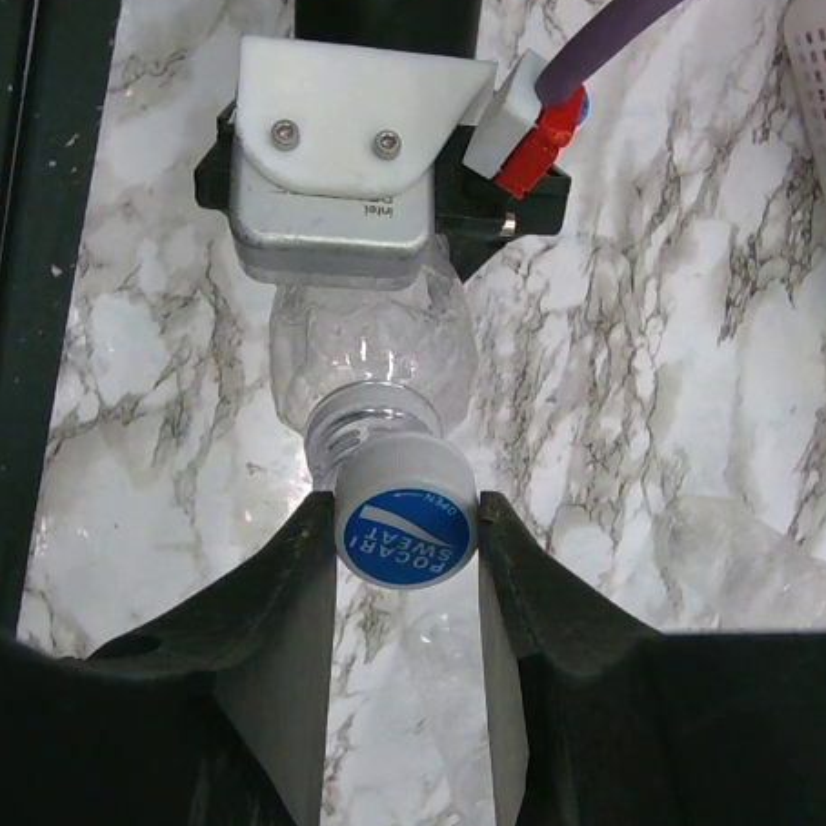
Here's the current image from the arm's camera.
(1) If a sheet slid horizontally across the camera's lens and covered the bottle at pixel x=372, y=368 before the marble, which side did it come in from, right or left?
Solution: Left.
(2) In image pixel coordinates, with x growing rightward, does the marble have a smaller x value than the cap at pixel x=404, y=490?
Solution: No.
(3) If the gripper ignored the item closer to the image's top edge, which of the cap at pixel x=404, y=490 or the marble would it pick?
Solution: The cap.
(4) If you rotated this photo by 180 degrees, would the marble be the lower of the two, compared with the cap at pixel x=404, y=490?
Solution: Yes.
